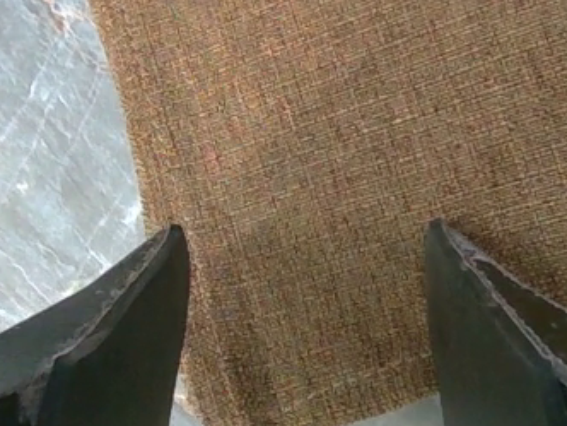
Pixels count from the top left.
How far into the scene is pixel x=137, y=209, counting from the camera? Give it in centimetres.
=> roughly 18.6cm
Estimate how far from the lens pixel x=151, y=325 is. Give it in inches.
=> roughly 4.6in
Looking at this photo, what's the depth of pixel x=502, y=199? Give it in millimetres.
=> roughly 144mm
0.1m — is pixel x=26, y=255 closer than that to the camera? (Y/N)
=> N
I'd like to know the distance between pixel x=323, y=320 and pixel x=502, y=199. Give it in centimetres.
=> roughly 4.7cm
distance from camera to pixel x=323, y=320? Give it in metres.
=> roughly 0.163m
